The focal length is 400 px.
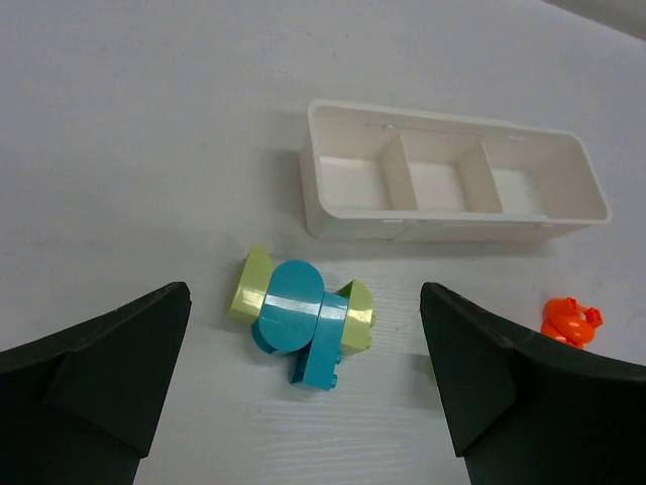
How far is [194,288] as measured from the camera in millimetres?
276

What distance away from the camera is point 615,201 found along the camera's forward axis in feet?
1.52

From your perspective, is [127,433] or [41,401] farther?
[127,433]

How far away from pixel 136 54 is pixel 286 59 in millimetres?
132

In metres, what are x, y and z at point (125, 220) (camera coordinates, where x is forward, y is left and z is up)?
(0.278, 0.141, 0.019)

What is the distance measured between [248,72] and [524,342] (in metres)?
0.34

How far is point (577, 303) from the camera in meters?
0.38

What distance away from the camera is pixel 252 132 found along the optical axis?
1.105 ft

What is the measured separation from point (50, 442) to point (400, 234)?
0.28 meters

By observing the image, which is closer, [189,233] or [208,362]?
[208,362]

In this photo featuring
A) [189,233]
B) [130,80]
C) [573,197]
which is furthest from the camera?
[573,197]

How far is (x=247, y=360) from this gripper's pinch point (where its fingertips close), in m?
0.14

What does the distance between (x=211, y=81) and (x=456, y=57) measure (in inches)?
11.58

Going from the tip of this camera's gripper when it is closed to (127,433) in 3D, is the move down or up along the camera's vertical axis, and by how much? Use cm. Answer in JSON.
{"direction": "down", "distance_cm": 3.3}

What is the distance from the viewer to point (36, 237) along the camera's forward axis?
25.6 centimetres

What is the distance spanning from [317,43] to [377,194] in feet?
0.58

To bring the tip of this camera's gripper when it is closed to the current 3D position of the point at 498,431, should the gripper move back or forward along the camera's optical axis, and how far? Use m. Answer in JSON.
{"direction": "back", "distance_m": 0.060}

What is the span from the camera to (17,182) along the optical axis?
10.40 inches

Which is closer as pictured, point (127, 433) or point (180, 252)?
point (127, 433)

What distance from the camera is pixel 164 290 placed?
0.13m

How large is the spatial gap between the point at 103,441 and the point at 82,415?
1.3cm

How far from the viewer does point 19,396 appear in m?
0.07

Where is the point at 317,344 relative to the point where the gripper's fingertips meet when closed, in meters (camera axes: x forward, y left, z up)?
(0.108, -0.001, -0.046)

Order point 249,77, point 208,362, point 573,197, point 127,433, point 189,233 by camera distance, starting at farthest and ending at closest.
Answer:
point 573,197 → point 249,77 → point 189,233 → point 208,362 → point 127,433

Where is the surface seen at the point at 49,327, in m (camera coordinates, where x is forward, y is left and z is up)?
(0.241, 0.170, -0.049)

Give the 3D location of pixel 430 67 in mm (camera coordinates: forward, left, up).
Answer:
(442, -119, 204)

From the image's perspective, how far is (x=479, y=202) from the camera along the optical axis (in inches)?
14.32
